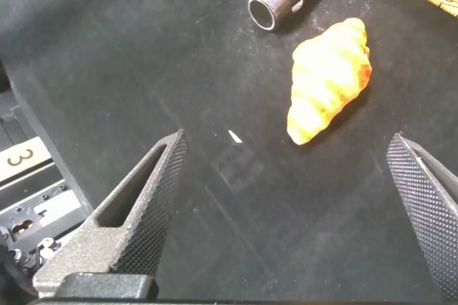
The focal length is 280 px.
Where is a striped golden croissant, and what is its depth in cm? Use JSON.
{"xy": [332, 66], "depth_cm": 27.3}
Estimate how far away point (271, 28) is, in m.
0.337
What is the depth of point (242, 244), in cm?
29.2
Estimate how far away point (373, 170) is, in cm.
28.1
